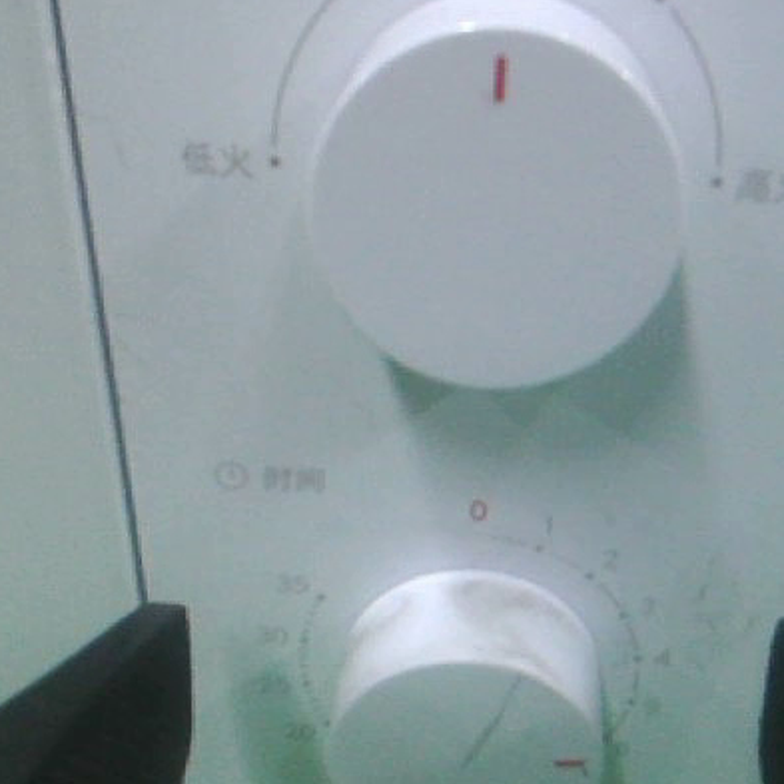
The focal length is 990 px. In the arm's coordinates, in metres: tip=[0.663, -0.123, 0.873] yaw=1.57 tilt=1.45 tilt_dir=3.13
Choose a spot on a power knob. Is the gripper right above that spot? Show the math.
Power knob: pixel (493, 188)
Going straight down, the gripper lands at: (491, 679)
Offset right in the picture ≈ -0.004 m
Offset up in the picture ≈ 0.000 m
Picture right, in the arm's axes = (cos(yaw), sin(yaw)) = (cos(1.57), sin(1.57)) = (0.001, 1.000)
Picture up, in the arm's axes = (-sin(yaw), cos(yaw)) = (-1.000, 0.001)
Move = offset right · picture right + offset up · picture up = -0.004 · (0.001, 1.000) + 0.000 · (-1.000, 0.001) = (0.000, -0.004) m
New position = tip + move = (0.663, -0.123) + (0.000, -0.004) = (0.663, -0.127) m
Length of the move = √(0.000² + (-0.004)²) = 0.004 m
Lined up (within 0.02 m)? 0.004 < 0.02, so yes
